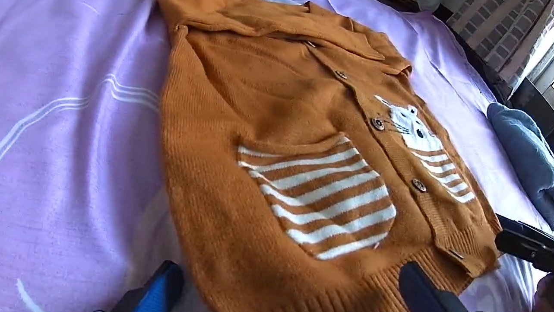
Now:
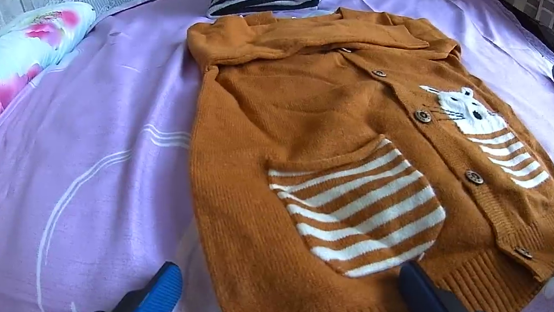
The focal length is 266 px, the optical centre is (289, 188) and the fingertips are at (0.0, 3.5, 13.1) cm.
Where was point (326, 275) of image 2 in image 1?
[301, 256]
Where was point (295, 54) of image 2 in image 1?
[264, 35]
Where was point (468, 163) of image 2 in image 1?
[413, 173]
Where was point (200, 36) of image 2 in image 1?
out of view
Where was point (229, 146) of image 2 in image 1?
[201, 114]
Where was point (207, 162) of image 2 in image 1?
[181, 128]
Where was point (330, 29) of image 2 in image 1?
[300, 20]
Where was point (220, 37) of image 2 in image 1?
out of view
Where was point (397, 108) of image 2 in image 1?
[355, 111]
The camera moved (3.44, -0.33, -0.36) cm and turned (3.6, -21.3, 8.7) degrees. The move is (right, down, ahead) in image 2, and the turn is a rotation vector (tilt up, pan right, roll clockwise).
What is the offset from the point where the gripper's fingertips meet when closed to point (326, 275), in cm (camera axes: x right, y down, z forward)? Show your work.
Match in image 1: (301, 256)
Lens distortion: small
With the camera's turn undone = (301, 256) rotated by (-3.6, 21.3, -8.7) degrees = (421, 271)
Parallax in x = 421 - 326 = 95 px
Pixels from centre = 421 - 289 = 132 px
Depth = (focal length * move right - pixels from centre * move ahead) / parallax = (266 * 3.44 - 132 * (-0.36)) / 95 = (915.04 - (-47.52)) / 95 = 962.56 / 95 = 10.1 cm
Right of the camera: about 1.5 cm
Down from the camera: about 3.5 cm
Offset = (right, down, depth) - fingertips = (1.5, 3.5, 10.1) - (0.0, 3.5, 13.1) = (1.5, 0.0, -3.0) cm
If I closed now, would that point be between the fingertips? maybe
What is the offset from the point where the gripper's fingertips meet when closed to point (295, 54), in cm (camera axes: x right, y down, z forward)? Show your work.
Match in image 1: (264, 35)
Lens distortion: too large to triangulate
Estimated depth: about 23.4 cm
Right of the camera: about 0.6 cm
Down from the camera: about -12.9 cm
Offset = (right, down, depth) - fingertips = (0.6, -12.9, 23.4) - (0.0, 3.5, 13.1) = (0.6, -16.4, 10.3) cm
If I closed now, would that point be between the fingertips? no
